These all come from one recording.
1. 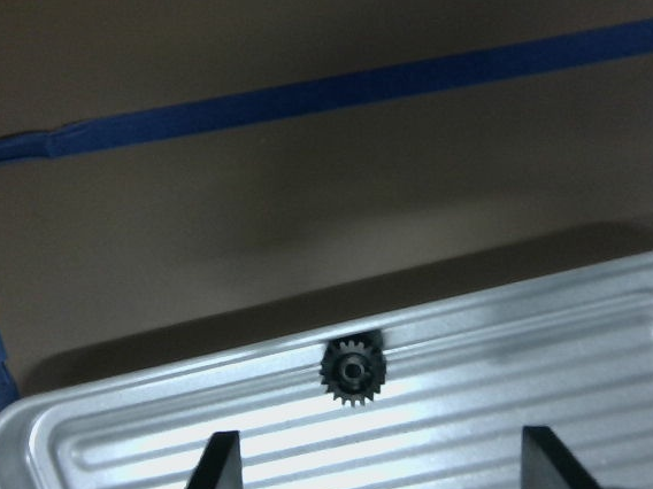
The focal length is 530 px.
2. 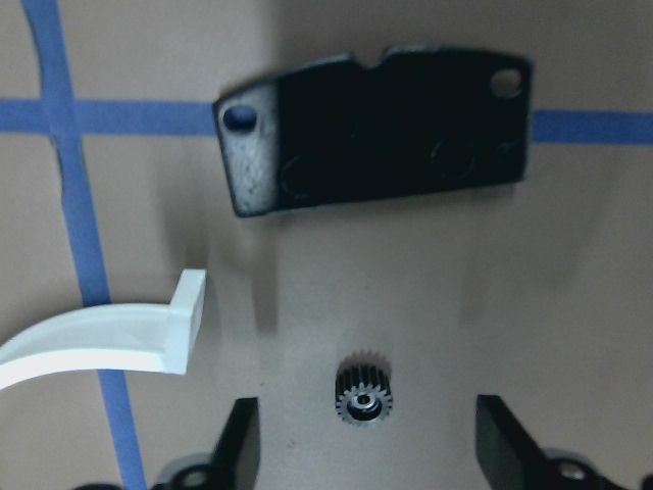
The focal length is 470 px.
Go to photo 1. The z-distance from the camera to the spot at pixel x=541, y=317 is 17.6 centimeters.
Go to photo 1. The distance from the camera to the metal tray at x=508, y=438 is 18.3 centimeters.
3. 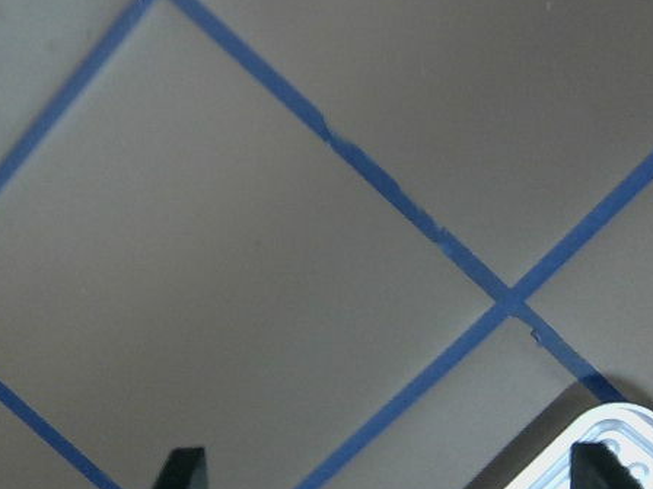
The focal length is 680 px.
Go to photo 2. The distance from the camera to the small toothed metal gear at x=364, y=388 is 17.4 centimeters.
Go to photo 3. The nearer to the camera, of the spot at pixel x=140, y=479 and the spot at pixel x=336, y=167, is the spot at pixel x=336, y=167.
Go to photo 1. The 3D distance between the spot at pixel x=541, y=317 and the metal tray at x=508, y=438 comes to 4.5 centimeters.
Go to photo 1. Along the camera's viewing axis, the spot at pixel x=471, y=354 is 17.9 centimeters out.
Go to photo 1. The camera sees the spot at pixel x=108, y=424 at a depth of 18.9 centimeters.
